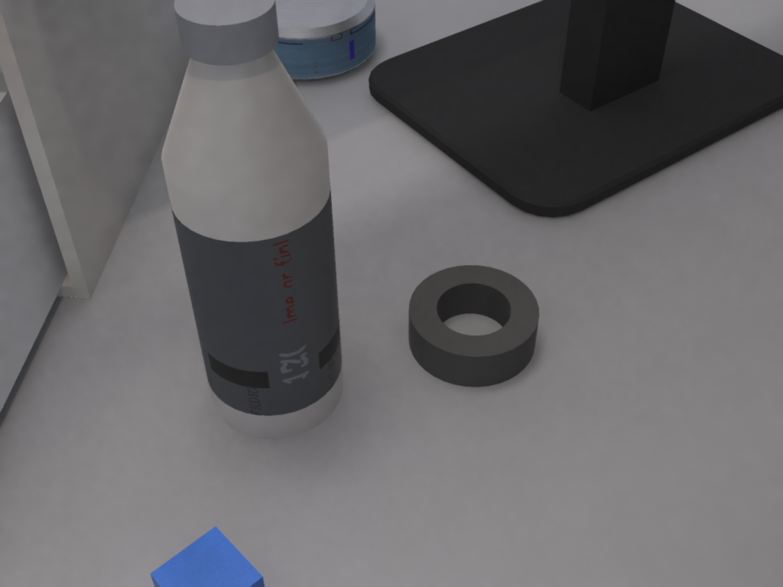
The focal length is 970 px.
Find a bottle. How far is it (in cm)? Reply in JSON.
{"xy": [254, 222], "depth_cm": 31.2}
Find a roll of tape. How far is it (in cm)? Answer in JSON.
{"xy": [466, 351], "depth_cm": 39.8}
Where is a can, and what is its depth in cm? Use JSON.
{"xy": [324, 37], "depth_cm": 56.2}
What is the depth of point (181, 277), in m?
0.46
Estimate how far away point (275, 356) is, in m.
0.36
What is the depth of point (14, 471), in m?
0.38
